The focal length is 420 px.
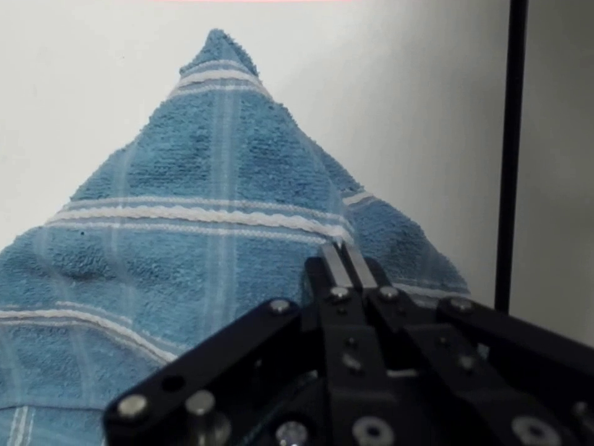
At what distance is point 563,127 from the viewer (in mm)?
217

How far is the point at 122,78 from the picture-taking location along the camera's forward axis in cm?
23.4

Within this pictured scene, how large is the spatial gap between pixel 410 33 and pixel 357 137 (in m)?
0.058

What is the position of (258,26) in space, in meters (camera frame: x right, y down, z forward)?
(-0.021, -0.106, 0.227)

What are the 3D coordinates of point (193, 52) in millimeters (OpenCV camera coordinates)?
(-57, -95, 230)

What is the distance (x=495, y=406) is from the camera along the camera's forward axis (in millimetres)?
78

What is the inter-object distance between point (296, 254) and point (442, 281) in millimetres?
70

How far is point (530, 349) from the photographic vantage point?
0.348 feet

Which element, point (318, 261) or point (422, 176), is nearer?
point (318, 261)

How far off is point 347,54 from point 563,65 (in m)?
0.102

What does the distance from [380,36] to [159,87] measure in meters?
0.122

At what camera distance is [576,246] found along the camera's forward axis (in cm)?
21.8

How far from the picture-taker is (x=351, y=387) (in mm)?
83

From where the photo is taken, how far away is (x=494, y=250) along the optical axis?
0.725 feet

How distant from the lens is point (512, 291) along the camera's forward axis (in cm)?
22.0

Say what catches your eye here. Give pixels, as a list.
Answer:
- towel (164, 272)

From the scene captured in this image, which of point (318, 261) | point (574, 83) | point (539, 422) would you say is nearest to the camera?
point (539, 422)

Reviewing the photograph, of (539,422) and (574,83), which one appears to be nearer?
(539,422)
